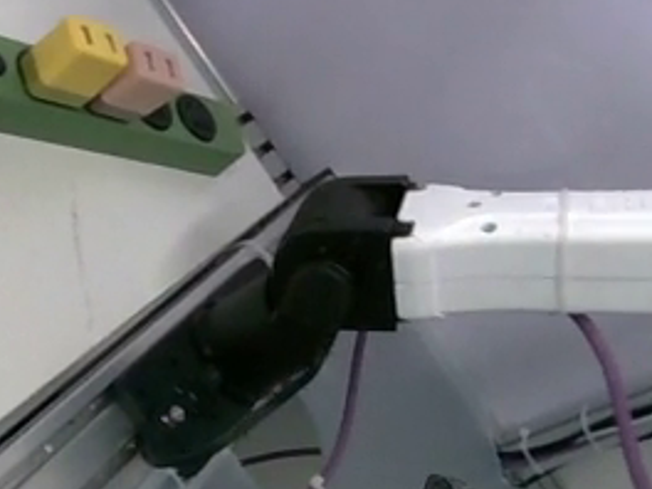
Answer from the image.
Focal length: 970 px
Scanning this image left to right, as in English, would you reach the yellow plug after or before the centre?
Before.

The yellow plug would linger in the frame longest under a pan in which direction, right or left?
Left.

